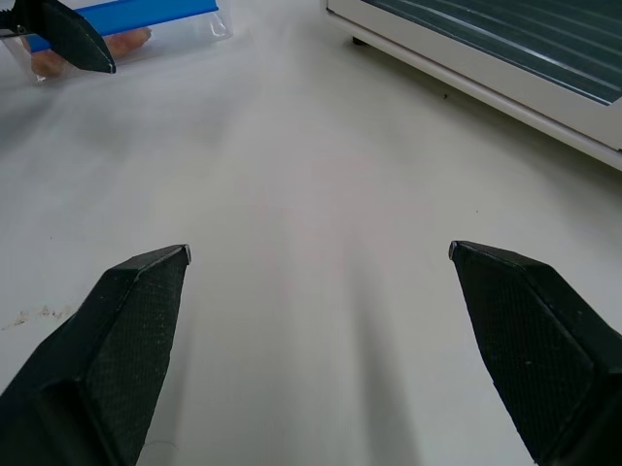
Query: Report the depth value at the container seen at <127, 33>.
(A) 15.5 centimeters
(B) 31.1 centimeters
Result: B
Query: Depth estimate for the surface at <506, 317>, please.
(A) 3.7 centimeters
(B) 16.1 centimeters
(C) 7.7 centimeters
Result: C
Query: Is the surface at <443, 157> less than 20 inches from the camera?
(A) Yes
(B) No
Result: A
